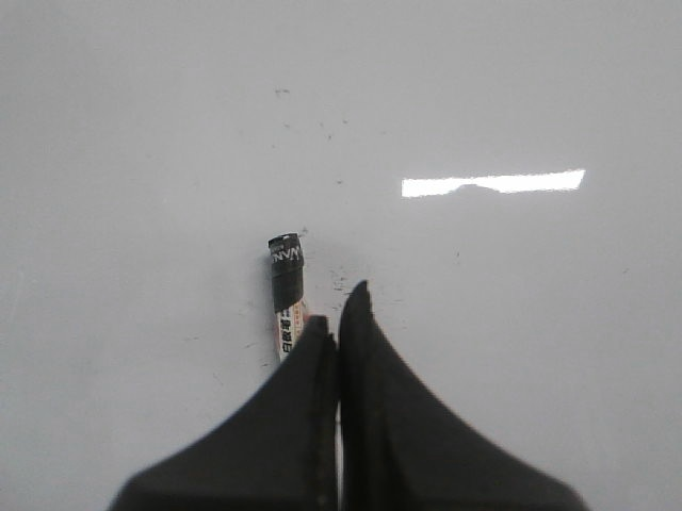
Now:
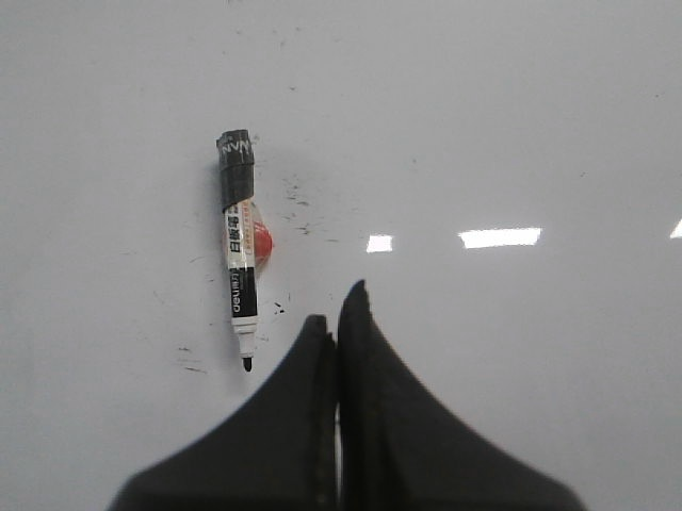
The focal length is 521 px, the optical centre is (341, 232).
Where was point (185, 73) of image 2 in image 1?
[237, 168]
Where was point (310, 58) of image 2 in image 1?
[357, 151]
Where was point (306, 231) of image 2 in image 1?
hidden
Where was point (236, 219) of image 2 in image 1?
[288, 322]
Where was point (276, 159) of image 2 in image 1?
[324, 251]
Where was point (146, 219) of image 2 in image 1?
[204, 308]
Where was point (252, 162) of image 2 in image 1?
[301, 265]
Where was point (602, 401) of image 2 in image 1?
[627, 484]
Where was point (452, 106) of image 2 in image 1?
[497, 200]
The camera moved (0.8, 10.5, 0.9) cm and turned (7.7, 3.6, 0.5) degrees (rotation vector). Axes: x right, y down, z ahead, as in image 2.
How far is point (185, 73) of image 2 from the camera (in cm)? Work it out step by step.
In image 1: (237, 168)
Lens distortion: small
Without the rotation = (237, 168) rotated by (-7.7, -3.6, -0.5) degrees = (203, 239)
Parallax in y = 239 − 73 = 166 px
Pixels from centre = 239 − 232 = 7 px
Depth = (focal length × move down − pixels from centre × move ahead) / parallax = (521 × 10.5 − 7 × 0.9) / 166 = (5470.5 − 6.3) / 166 = 5464.2 / 166 = 32.9 cm
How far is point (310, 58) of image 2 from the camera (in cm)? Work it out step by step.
In image 1: (357, 151)
Lens distortion: small
Without the rotation = (357, 151) rotated by (-7.7, -3.6, -0.5) degrees = (324, 222)
Parallax in y = 222 − 58 = 164 px
Pixels from centre = 222 − 232 = -10 px
Depth = (focal length × move down − pixels from centre × move ahead) / parallax = (521 × 10.5 − (-10) × 0.9) / 164 = (5470.5 − (-9)) / 164 = 5479.5 / 164 = 33.4 cm
